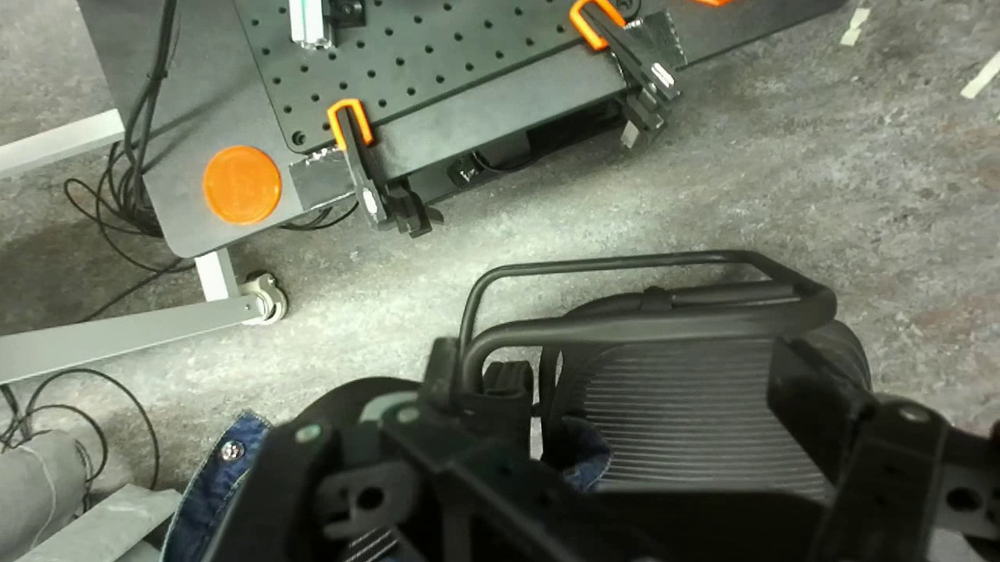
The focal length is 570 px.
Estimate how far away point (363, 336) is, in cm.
128.9
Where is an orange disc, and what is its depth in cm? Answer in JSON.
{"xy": [242, 186], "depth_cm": 49.6}
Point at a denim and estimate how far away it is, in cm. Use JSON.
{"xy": [215, 476], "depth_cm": 50.6}
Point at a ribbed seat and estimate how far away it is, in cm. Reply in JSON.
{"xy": [687, 413], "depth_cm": 80.3}
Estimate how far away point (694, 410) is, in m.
0.802
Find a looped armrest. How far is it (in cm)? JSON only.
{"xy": [648, 328], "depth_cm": 54.3}
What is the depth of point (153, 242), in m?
1.327
